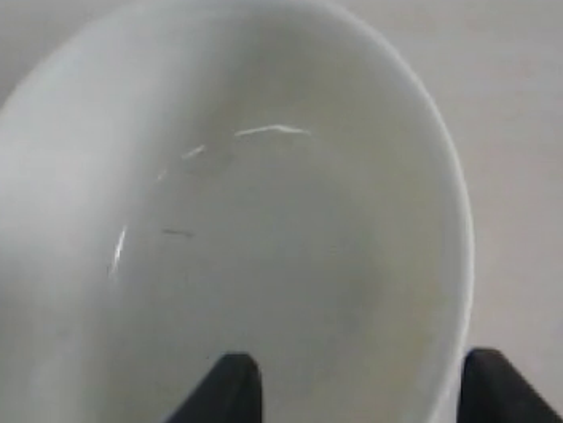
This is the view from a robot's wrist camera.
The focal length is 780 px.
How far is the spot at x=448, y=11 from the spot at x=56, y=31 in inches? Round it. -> 5 in
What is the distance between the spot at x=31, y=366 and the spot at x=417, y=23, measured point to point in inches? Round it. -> 5 in
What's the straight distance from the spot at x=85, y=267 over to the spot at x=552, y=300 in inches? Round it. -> 5 in
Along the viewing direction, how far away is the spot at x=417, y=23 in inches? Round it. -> 8 in
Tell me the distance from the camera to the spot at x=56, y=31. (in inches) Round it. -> 10 in
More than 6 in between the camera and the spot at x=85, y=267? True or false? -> true
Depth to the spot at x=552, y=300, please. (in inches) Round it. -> 7 in
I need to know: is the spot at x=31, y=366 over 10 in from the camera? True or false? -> false
